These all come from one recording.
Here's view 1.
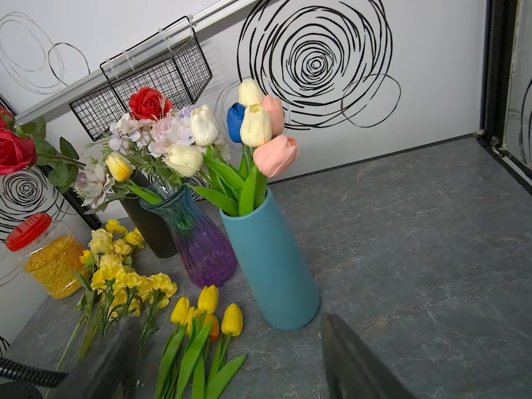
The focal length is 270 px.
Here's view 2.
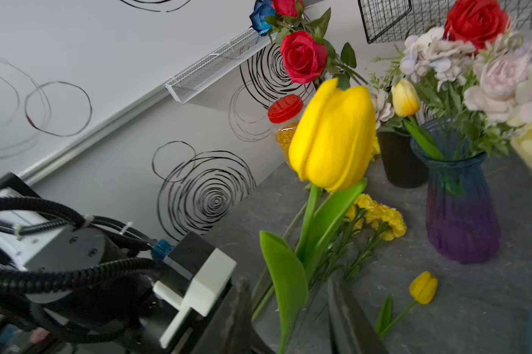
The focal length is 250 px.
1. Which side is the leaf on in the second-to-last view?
left
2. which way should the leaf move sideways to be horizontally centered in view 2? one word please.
left
